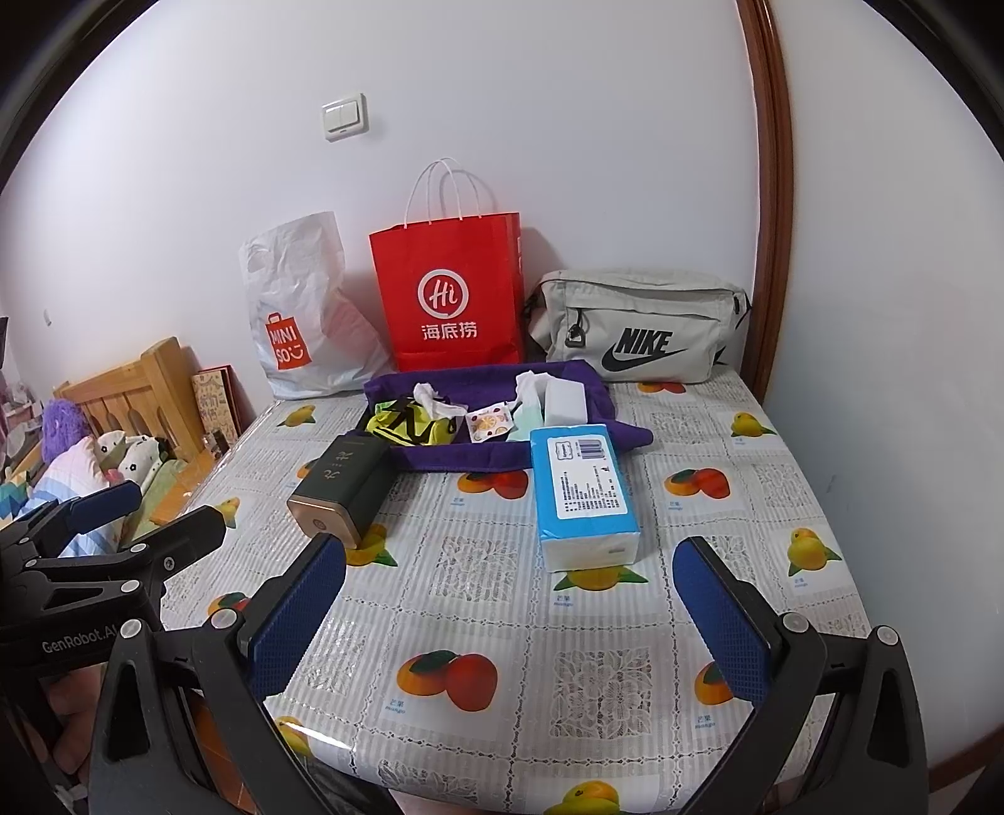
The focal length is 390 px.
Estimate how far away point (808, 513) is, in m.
0.359
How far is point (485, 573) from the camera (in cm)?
35.3
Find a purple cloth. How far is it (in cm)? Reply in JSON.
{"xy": [482, 386], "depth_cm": 63.0}
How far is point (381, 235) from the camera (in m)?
0.546
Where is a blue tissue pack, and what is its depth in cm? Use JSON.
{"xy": [587, 525], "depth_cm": 32.4}
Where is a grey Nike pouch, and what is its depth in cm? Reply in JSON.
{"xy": [639, 326], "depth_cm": 57.5}
